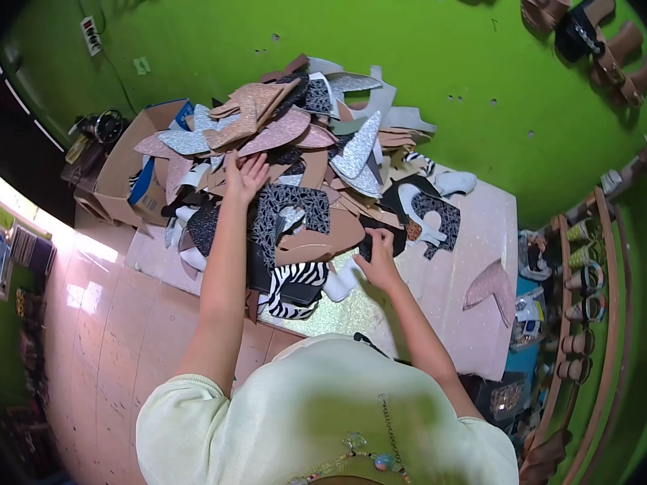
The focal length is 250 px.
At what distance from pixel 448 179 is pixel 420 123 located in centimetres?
19.6

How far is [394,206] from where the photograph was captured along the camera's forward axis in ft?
1.986

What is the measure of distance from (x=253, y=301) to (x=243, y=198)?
0.829ft

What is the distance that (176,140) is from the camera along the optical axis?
0.551m

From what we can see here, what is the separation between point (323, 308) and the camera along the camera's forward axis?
0.583 meters

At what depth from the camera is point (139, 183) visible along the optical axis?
481 millimetres

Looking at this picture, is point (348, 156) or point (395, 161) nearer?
point (348, 156)

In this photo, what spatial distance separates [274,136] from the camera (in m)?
0.511

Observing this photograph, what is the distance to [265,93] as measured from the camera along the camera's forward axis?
52.3 centimetres

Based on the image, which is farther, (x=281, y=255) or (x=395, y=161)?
(x=395, y=161)

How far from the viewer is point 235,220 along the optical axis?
40.9 cm

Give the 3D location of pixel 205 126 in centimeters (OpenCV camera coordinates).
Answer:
(-33.0, -32.0, 57.8)

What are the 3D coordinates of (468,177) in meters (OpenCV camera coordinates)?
(0.437, -0.195, 0.641)

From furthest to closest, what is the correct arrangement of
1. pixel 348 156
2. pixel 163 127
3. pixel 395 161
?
pixel 163 127, pixel 395 161, pixel 348 156

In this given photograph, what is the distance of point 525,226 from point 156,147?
123.1 cm

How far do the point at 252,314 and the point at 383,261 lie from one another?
324 mm

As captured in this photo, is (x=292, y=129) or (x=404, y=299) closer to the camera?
(x=404, y=299)

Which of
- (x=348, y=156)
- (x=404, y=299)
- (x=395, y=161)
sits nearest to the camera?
(x=404, y=299)

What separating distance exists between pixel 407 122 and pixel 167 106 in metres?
0.827

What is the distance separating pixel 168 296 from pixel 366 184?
1.381m

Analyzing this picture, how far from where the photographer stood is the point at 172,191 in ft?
1.823

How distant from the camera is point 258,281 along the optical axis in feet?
1.758

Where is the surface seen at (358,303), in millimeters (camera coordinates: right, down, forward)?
(84, 148, 586)
